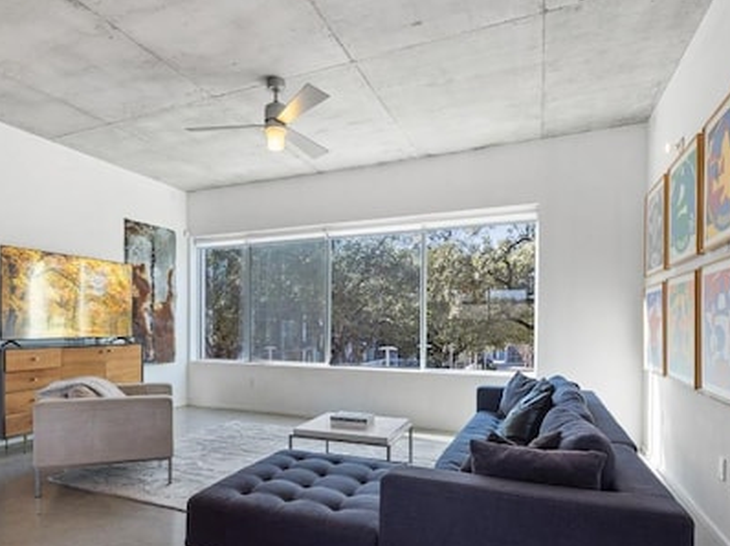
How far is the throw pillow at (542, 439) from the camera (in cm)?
193.7
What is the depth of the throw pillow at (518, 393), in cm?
363.5
